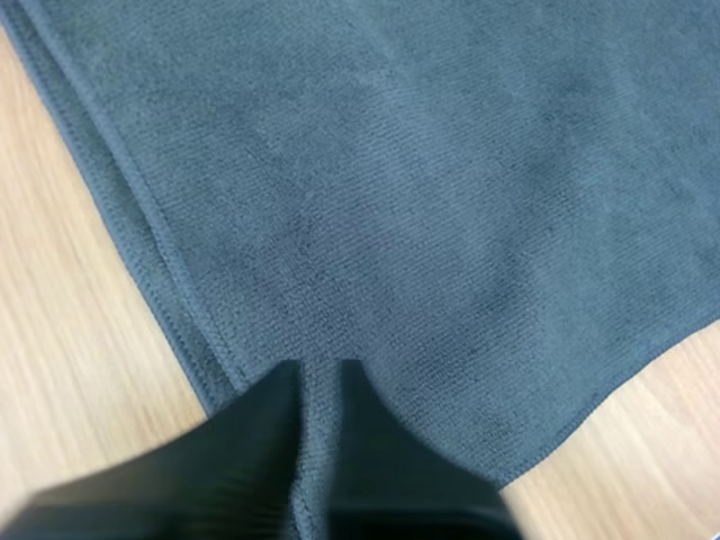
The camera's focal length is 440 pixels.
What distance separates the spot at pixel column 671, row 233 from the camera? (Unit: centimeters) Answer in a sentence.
The spot at pixel column 671, row 233 has a depth from the camera of 19.9 cm.
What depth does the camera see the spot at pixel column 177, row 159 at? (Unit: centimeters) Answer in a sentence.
The camera sees the spot at pixel column 177, row 159 at a depth of 15.8 cm.
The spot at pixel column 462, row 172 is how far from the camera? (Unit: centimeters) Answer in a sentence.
The distance from the camera to the spot at pixel column 462, row 172 is 18.3 cm.
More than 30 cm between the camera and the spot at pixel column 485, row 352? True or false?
false
